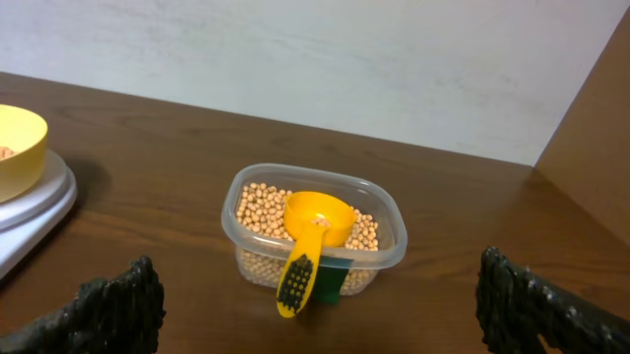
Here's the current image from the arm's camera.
Is the bowl near (23, 124) positioned less than 30 in from the arm's fingertips?
yep

Along the gripper's pointing direction, how far is the fingertip plane from the scale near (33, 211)?
About 6.2 in.

how far left-right is the scale relative to the hand
It comes to 9.3 in to the left.

